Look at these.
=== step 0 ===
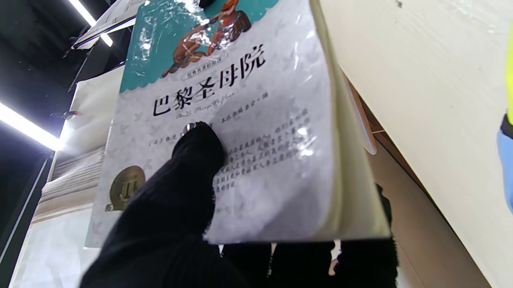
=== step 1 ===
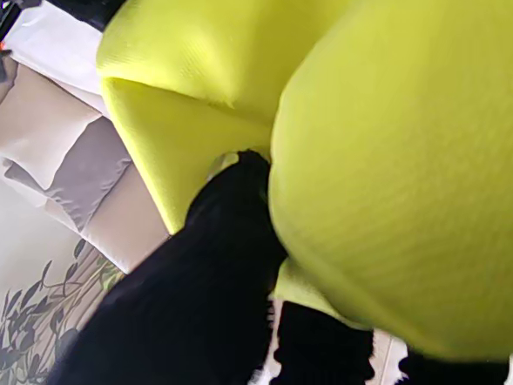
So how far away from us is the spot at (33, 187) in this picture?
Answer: 955 mm
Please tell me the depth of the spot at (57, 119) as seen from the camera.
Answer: 980 mm
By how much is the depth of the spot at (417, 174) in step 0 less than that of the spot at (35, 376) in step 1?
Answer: 343 mm
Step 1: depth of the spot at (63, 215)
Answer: 912 mm
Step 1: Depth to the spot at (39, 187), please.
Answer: 950 mm
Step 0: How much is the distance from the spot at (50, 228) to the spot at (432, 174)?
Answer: 832 mm
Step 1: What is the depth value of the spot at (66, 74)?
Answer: 976 mm
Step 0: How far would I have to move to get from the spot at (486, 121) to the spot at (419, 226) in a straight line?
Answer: 269 mm
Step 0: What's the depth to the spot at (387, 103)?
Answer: 457 mm
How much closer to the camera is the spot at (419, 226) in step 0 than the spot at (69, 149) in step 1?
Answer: 507 mm
